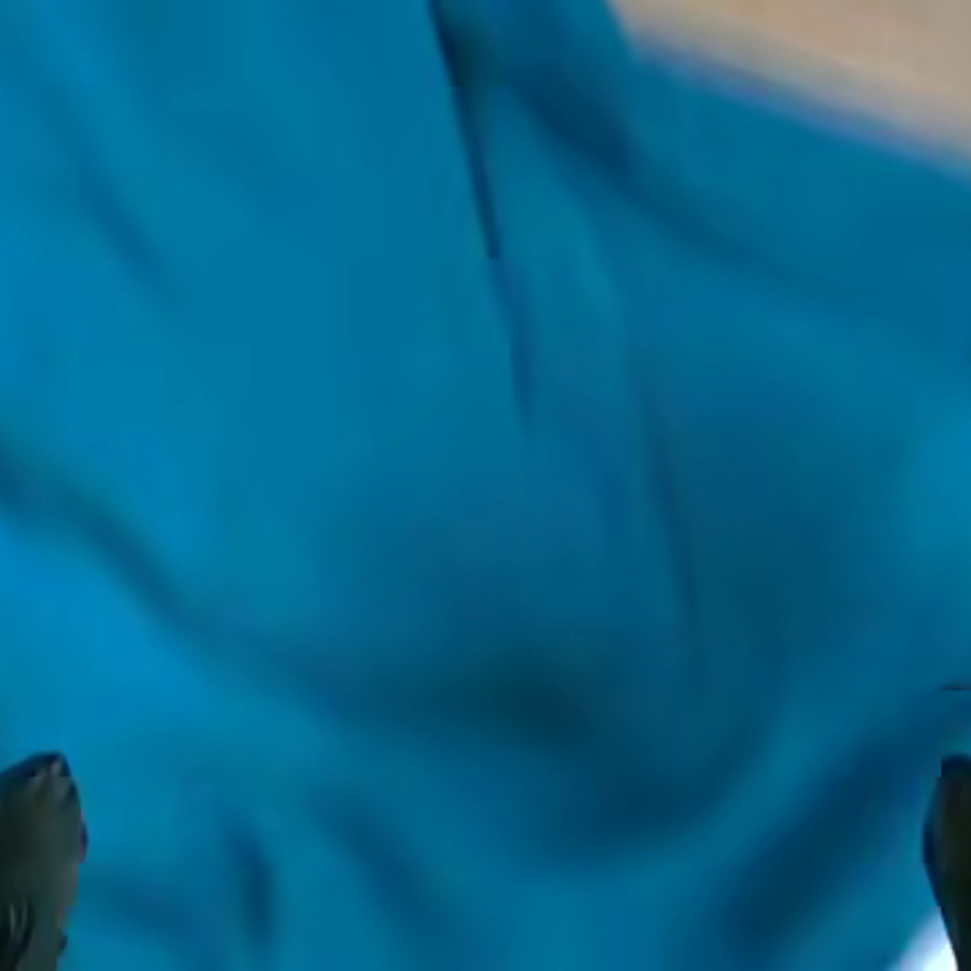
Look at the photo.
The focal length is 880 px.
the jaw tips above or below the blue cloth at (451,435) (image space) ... below
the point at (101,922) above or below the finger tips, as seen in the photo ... below
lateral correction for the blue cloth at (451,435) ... left
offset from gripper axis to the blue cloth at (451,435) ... left: 18 millimetres; down: 31 millimetres
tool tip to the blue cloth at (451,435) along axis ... 176 millimetres
